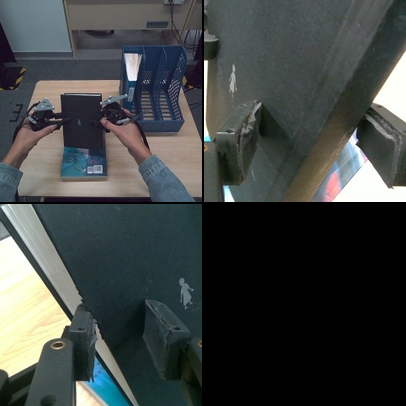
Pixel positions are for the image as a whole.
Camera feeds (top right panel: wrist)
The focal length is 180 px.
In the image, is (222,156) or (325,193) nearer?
(222,156)

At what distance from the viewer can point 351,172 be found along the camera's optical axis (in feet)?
0.667

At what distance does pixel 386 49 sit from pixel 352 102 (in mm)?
19

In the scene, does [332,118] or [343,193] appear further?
[343,193]

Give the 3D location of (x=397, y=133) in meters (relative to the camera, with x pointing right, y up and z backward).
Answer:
(0.034, -0.012, -0.070)

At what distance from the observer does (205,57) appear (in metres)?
0.137

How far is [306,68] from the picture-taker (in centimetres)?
6.8

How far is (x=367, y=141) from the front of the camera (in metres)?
0.085

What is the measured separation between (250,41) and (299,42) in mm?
36

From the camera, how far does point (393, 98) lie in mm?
282

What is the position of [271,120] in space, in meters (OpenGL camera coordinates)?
(-0.016, -0.009, -0.085)

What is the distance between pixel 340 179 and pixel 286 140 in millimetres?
148

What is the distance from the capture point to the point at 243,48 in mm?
99

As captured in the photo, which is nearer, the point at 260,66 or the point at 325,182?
the point at 260,66

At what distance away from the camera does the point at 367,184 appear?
22.3cm

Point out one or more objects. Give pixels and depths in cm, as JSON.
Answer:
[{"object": "black book", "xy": [291, 63], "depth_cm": 7.4}]

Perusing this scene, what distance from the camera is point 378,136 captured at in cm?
7.7
